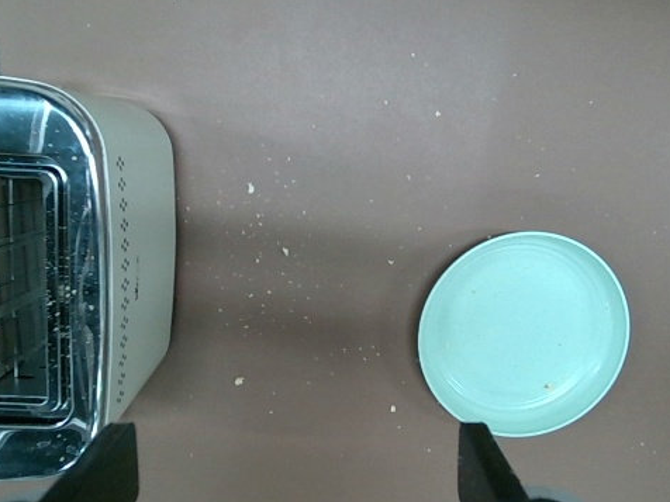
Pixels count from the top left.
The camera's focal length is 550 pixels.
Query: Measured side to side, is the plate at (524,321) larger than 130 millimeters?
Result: Yes.
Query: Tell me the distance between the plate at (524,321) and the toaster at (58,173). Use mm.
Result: 417 millimeters.
